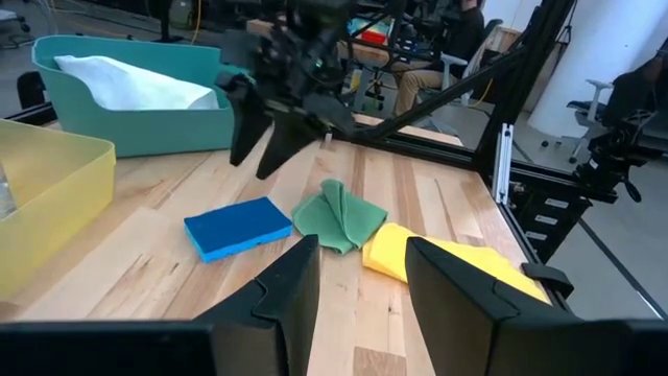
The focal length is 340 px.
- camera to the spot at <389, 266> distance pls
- 396 mm.
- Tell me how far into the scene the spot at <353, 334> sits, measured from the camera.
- 325 mm.
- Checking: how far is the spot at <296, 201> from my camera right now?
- 498 mm.
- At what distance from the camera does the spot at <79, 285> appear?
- 310 mm.
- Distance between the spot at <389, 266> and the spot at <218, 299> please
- 190 mm.
